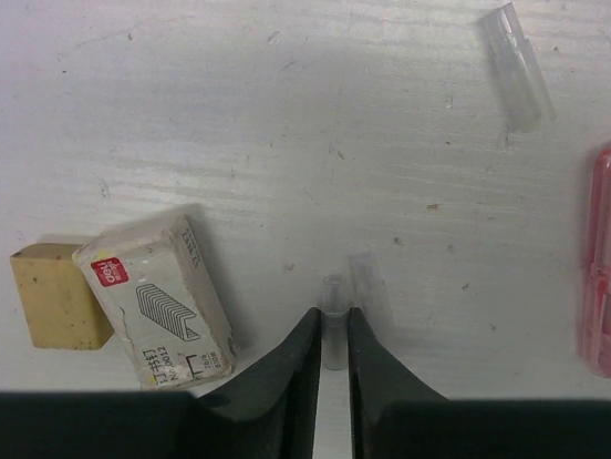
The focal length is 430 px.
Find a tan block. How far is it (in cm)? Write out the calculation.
Position in the image: (64, 315)
Edge pixels: (46, 244), (76, 348)
Size in pixels = sqrt((76 - 46)**2 + (348 - 244)**2) = 108 px
Real size ~ 3.4 cm
Distance from the camera = focal length * real size / size in pixels = 430 * 3.4 / 108 = 13.5 cm
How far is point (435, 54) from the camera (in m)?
0.119
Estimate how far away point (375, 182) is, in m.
0.133
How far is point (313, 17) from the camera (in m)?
0.114
